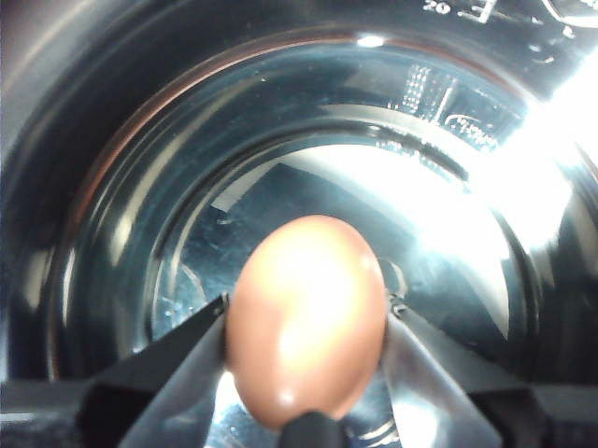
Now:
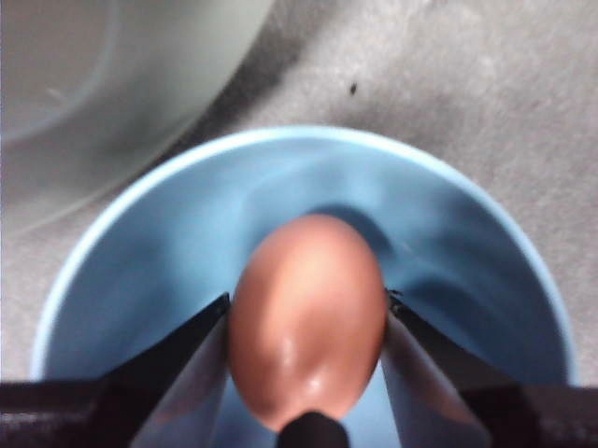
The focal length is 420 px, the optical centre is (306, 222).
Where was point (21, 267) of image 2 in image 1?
out of view
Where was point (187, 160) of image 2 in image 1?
out of view
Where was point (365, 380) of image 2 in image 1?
moved
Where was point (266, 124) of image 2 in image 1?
out of view
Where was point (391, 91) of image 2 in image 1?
out of view
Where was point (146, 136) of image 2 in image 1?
out of view
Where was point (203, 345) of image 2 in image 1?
on the gripper
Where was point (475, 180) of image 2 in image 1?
out of view
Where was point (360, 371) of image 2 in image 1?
moved
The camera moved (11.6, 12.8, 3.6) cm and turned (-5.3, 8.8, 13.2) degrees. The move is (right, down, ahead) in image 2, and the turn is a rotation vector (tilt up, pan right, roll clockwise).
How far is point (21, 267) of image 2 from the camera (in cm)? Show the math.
Same point in image 1: out of view, so can't triangulate
Depth ~ 14.8 cm
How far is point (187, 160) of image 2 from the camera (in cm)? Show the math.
Same point in image 1: out of view, so can't triangulate
Depth ~ 9.2 cm
